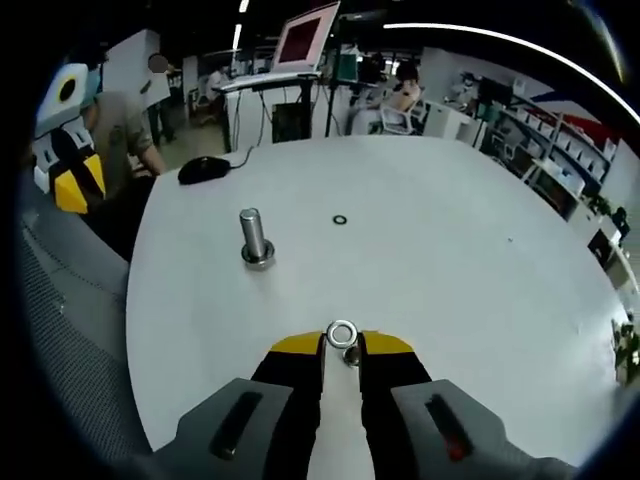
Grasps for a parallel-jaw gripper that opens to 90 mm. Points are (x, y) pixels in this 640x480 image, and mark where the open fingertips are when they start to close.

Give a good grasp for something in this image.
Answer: [[235, 243], [274, 234]]

